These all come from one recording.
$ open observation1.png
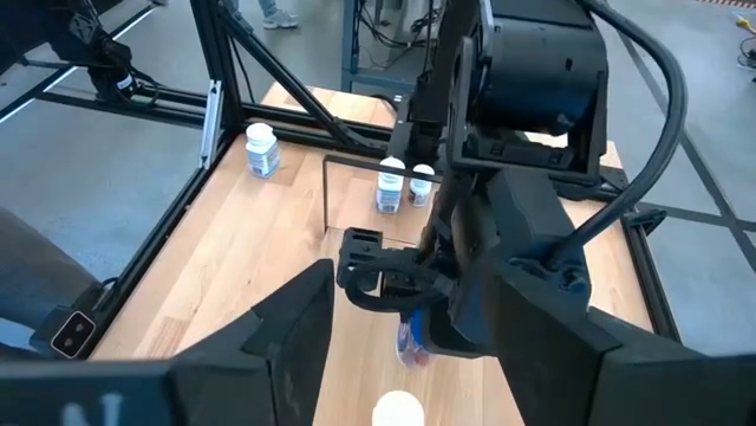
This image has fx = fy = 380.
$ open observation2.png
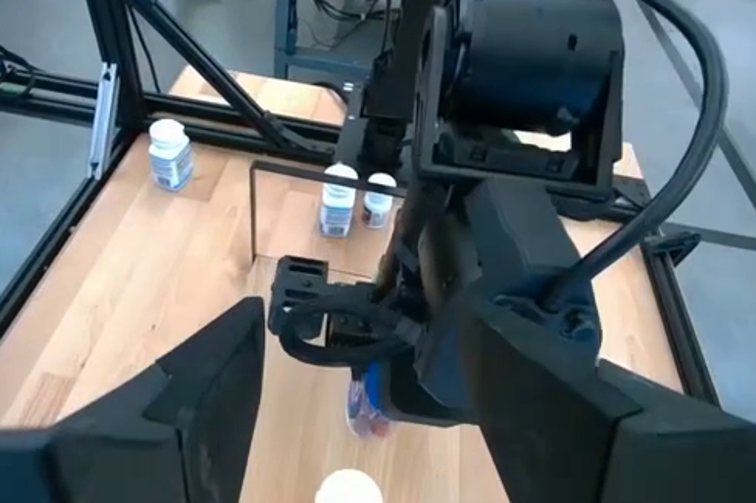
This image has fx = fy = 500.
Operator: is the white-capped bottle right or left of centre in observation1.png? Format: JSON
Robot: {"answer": "left"}
